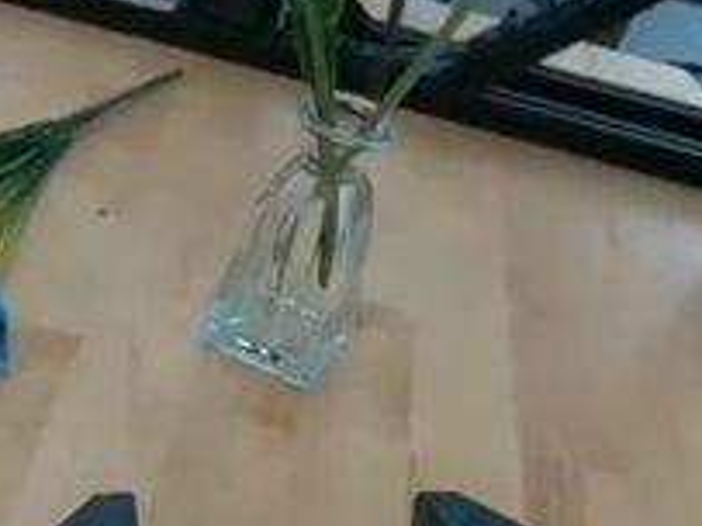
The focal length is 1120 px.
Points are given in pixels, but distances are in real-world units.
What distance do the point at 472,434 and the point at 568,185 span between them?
0.247 m

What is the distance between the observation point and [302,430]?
449 mm

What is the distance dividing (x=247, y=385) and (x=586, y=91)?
375 mm

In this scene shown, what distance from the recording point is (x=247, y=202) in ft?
1.878

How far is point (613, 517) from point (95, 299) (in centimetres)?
23.2

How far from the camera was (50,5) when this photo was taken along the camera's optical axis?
67.7 centimetres

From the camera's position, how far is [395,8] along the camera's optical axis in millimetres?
741

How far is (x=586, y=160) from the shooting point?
716 mm

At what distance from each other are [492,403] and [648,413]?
3.00 inches

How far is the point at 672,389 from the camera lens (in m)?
0.547

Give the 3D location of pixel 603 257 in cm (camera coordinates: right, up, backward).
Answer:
(13.1, 0.1, -62.8)

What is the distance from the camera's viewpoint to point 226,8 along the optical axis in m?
0.689

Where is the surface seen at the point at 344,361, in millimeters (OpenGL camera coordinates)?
(-5, -43, -492)

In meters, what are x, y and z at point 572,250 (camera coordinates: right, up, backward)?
(0.114, 0.005, -0.625)

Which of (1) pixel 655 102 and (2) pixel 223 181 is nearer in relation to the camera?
(2) pixel 223 181

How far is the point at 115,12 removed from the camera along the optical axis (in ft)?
2.230

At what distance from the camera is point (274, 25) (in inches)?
27.43

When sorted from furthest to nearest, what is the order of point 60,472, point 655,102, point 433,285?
point 655,102
point 433,285
point 60,472

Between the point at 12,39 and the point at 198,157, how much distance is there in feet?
0.474

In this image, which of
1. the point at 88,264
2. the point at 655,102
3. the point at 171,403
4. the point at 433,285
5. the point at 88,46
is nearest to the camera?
the point at 171,403

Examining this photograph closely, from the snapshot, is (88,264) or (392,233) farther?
(392,233)

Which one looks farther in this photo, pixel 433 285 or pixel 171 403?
pixel 433 285

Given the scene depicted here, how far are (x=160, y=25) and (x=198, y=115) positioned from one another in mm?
88
